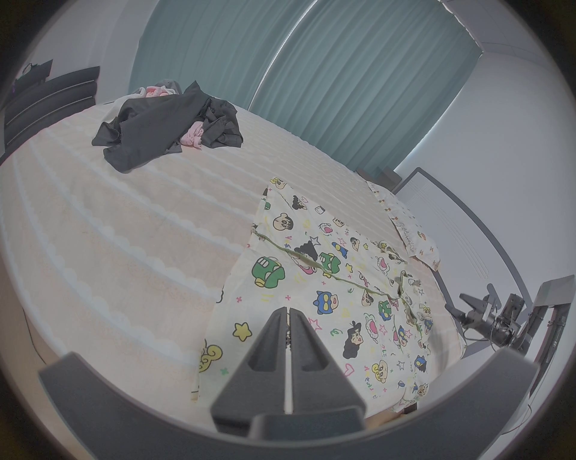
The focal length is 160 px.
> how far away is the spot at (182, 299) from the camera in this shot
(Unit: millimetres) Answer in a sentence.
Its depth is about 145 mm.
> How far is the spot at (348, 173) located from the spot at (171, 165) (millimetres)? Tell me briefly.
1154 mm or so.
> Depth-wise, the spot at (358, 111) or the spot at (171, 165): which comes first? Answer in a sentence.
Pretty sure it's the spot at (171, 165).
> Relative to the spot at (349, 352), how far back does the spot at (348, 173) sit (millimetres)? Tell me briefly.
925 mm.
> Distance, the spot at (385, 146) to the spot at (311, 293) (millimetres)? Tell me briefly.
About 1846 mm apart.
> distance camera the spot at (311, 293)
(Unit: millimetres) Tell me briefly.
234 mm.
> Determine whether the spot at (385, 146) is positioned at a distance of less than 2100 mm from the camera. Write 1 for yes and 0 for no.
1
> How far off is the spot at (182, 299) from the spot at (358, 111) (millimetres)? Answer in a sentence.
They're about 1772 mm apart.
